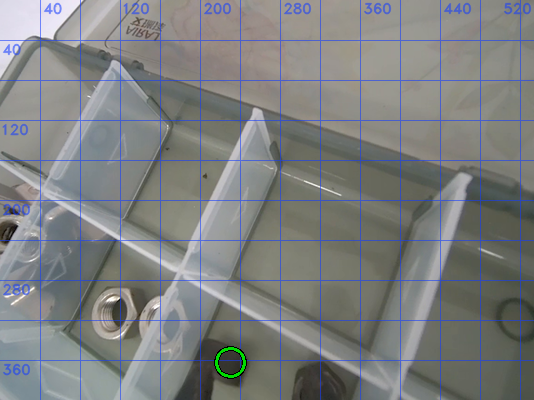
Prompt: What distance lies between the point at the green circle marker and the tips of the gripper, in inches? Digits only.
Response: 2.0

